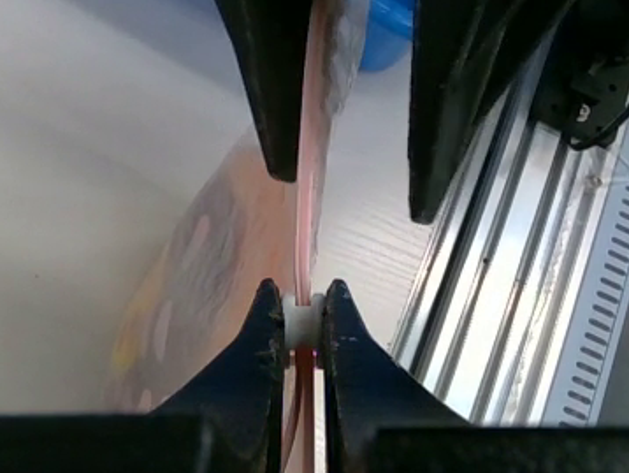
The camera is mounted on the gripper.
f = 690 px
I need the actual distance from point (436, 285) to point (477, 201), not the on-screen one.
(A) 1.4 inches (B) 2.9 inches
B

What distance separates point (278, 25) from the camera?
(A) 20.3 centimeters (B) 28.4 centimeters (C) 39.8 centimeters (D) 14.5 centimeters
D

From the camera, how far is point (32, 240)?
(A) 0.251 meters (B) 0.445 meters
B

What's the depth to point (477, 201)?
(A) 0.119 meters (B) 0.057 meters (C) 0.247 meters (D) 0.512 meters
D

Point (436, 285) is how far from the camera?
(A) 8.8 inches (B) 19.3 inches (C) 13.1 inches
B

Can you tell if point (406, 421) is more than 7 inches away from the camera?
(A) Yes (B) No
B

